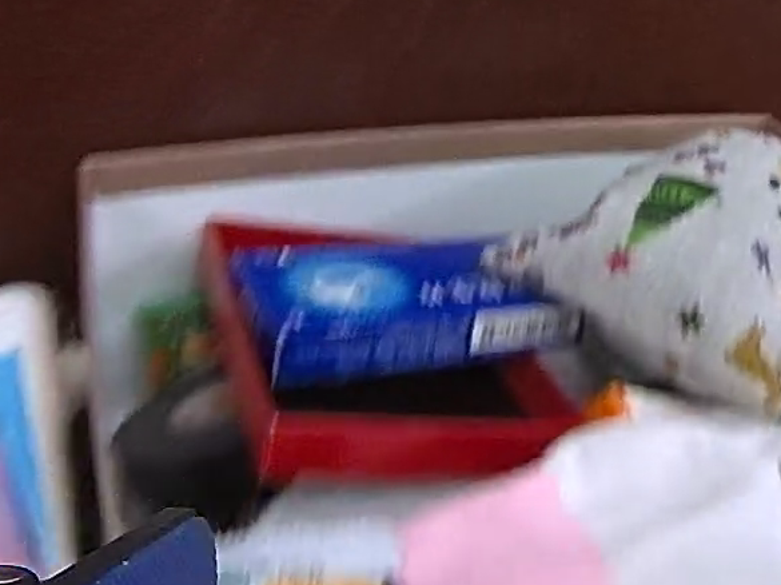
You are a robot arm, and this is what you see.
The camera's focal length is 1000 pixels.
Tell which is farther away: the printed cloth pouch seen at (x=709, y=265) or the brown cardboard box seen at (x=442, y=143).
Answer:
The brown cardboard box.
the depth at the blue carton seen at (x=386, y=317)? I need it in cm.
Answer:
30.7cm.
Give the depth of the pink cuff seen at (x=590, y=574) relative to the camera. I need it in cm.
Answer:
24.7cm.
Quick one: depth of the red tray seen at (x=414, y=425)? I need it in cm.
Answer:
27.5cm.
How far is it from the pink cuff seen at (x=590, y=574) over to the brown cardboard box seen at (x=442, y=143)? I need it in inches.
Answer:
7.9in.
